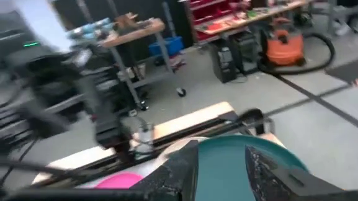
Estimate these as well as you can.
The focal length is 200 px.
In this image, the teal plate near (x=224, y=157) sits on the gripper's right.
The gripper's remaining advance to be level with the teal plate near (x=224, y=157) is 6 in.
